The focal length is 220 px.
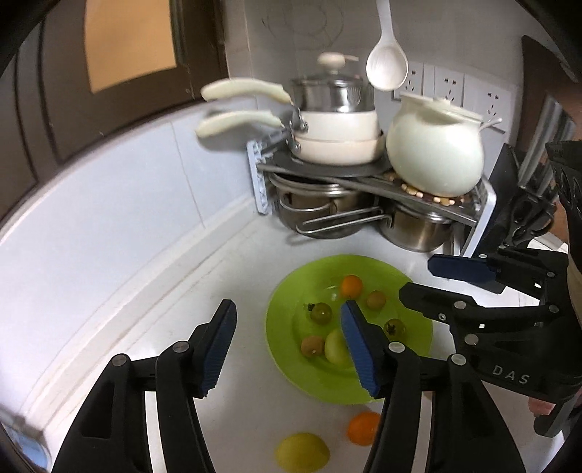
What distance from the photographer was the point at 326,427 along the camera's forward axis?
0.181m

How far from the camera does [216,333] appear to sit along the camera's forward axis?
0.087 meters

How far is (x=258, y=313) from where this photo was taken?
30.4cm

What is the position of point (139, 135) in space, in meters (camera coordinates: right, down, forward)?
(-0.203, -0.151, 0.226)

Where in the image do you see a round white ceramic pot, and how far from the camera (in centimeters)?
(435, 149), 20.8 centimeters

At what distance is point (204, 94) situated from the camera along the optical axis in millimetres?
235

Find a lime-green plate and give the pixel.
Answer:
(291, 287)

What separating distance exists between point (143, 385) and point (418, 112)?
33.8 cm

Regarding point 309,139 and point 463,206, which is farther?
point 309,139

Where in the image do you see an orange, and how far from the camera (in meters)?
(364, 428), 0.150 meters

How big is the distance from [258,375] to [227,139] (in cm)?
37.2

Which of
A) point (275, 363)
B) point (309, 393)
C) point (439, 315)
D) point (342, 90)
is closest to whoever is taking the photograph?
point (439, 315)

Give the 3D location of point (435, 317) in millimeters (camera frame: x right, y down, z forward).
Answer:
(86, 42, 105)

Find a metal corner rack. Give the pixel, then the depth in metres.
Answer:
(364, 175), 0.304 metres

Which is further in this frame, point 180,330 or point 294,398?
point 180,330

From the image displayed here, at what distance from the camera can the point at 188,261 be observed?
0.360m

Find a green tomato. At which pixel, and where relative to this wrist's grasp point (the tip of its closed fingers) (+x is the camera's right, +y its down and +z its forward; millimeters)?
[321,313], offset (41, 50, 142)

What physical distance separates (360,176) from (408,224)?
0.120 m

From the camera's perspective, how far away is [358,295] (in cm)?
29.5

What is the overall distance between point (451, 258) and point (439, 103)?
18.4 cm

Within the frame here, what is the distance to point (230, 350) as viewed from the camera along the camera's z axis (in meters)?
0.264

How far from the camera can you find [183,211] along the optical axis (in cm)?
33.8

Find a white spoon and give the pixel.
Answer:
(386,64)
